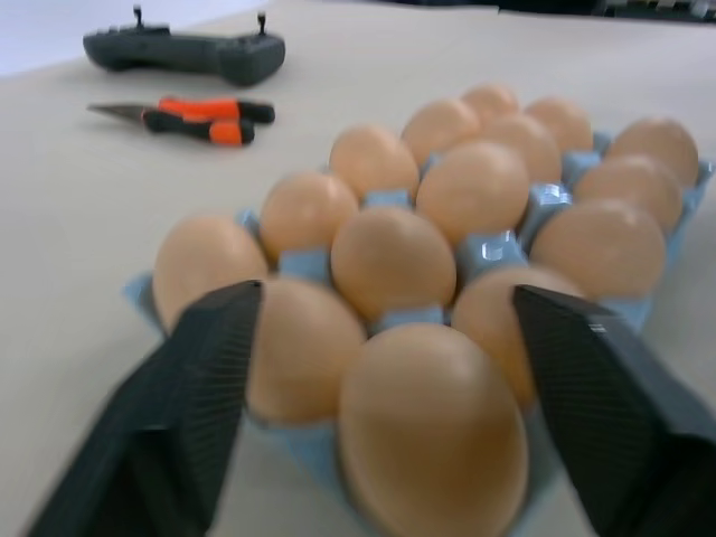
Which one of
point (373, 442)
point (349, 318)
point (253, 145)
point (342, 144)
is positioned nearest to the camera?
point (373, 442)

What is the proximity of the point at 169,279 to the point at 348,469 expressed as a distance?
0.087m

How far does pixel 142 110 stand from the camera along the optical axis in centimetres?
32.6

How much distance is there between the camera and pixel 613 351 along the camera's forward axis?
67 millimetres

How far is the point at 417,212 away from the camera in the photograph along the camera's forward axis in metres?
0.168

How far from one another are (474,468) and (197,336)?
0.183ft

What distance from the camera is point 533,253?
156 millimetres

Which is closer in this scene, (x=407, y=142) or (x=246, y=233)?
(x=246, y=233)

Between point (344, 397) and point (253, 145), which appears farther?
point (253, 145)

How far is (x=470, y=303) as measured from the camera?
0.410 feet

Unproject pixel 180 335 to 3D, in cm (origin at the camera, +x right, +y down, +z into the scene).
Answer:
(-2.9, 1.1, 7.2)

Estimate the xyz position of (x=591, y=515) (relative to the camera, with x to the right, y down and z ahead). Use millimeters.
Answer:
(37, 39, 70)

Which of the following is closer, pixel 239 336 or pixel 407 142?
pixel 239 336

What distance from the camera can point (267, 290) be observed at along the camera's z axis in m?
0.120

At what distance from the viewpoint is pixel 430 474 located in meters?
0.083

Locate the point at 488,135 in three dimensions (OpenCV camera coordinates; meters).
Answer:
(0.057, -0.059, 0.192)

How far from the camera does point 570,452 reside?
2.90 inches

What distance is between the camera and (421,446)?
0.084m

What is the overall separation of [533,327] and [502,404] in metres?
0.017

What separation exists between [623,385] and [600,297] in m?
0.083

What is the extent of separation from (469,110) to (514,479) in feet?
0.570

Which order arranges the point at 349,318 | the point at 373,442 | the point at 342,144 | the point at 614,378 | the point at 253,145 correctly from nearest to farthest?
the point at 614,378 < the point at 373,442 < the point at 349,318 < the point at 342,144 < the point at 253,145
